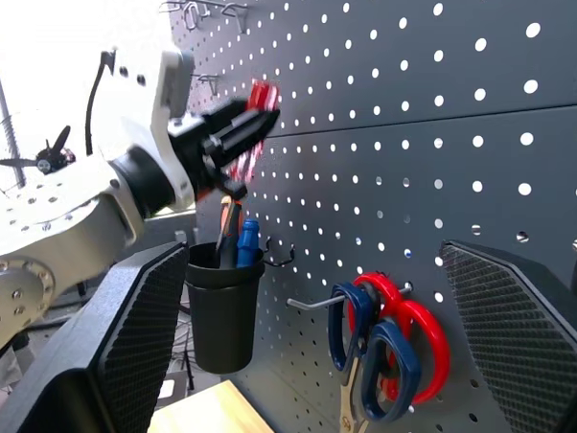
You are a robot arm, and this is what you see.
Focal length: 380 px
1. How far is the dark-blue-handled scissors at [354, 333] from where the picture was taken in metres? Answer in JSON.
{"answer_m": 0.249}
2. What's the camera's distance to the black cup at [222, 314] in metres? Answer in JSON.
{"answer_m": 0.340}
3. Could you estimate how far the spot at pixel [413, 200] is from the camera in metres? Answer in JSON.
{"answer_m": 0.233}
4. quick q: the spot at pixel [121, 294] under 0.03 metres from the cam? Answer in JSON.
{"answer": false}
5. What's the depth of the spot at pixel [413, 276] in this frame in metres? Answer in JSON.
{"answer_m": 0.244}
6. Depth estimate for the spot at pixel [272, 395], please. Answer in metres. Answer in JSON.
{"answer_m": 0.493}
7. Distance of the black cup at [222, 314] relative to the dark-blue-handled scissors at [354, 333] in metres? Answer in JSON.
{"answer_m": 0.138}
